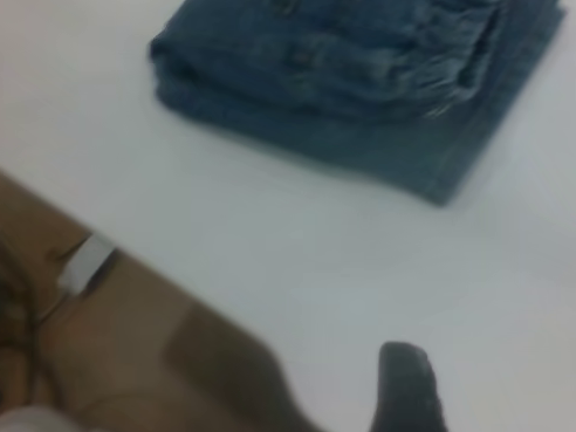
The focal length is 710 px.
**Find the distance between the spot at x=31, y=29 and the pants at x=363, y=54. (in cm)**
30.2

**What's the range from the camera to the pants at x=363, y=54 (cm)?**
49.7

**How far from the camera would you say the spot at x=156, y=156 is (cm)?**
55.0

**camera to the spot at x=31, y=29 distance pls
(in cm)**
61.7

